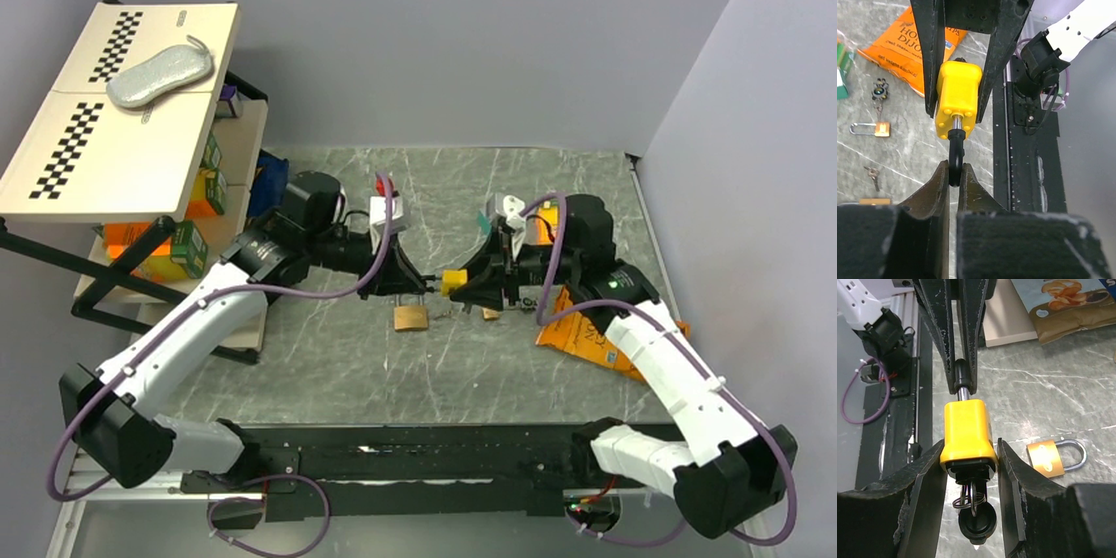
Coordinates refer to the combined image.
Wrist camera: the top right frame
[INFO] the spot at pixel [850, 128] depth estimate: 42.0 cm
[INFO] the smaller padlock at [875, 129] depth estimate: 42.7 cm
[INFO] the spot at pixel [935, 245] depth estimate: 5.4 cm
[INFO] the spot at pixel [990, 146] depth estimate: 48.4 cm
[INFO] the spot at pixel [1056, 56] depth estimate: 41.5 cm
[INFO] the spot at pixel [1034, 104] depth estimate: 54.2 cm
[INFO] the spot at pixel [937, 218] z-depth: 6.3 cm
